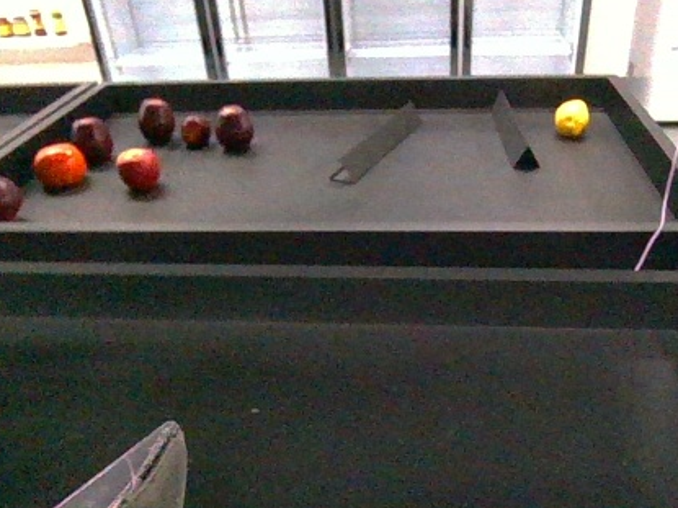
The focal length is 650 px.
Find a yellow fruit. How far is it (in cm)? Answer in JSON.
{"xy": [570, 116], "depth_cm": 131.4}
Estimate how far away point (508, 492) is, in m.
0.597
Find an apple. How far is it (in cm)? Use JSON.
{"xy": [157, 121], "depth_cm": 135.1}
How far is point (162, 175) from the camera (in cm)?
121.9
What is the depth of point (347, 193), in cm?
113.9
